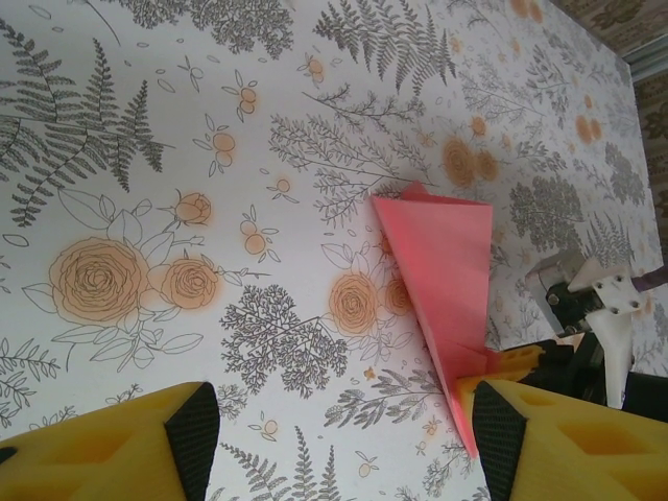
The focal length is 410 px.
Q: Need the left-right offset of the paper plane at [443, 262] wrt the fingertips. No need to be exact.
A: 71 mm to the right
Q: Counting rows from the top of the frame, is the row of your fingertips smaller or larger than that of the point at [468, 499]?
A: smaller
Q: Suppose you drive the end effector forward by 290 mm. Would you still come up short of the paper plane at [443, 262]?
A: no
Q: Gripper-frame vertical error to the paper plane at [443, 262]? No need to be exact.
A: 58 mm down
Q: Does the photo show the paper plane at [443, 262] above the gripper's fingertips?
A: yes
